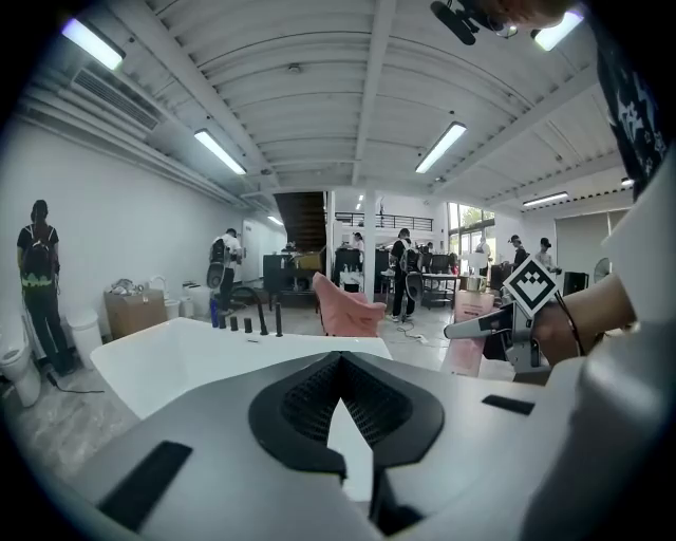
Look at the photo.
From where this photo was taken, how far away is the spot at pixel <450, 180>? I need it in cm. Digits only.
251.2

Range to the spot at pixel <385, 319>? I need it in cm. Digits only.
273.4

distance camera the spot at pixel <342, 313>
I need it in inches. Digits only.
58.1

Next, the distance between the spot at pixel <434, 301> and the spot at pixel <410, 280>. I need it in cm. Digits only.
133.2

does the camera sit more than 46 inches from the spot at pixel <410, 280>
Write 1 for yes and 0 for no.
1

